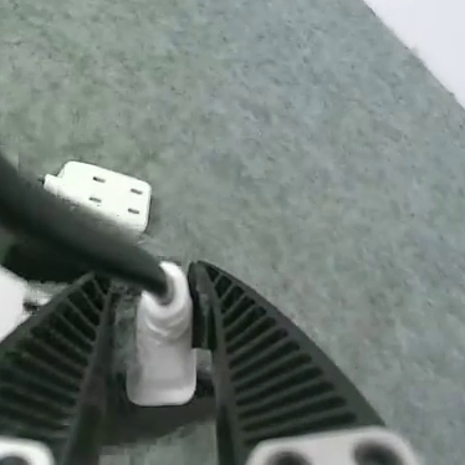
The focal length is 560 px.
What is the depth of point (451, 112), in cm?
44.5
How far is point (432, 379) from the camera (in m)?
0.34
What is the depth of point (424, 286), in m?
0.36
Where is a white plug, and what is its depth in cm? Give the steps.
Pixel: (162, 347)
Endpoints: (134, 332), (191, 335)
Span in pixels = √((191 - 134)² + (335 - 332)²) = 57 px
Physical span ≈ 1.2 cm
Depth = focal length · physical span / span in pixels = 560 · 1.2 / 57 = 11.8 cm
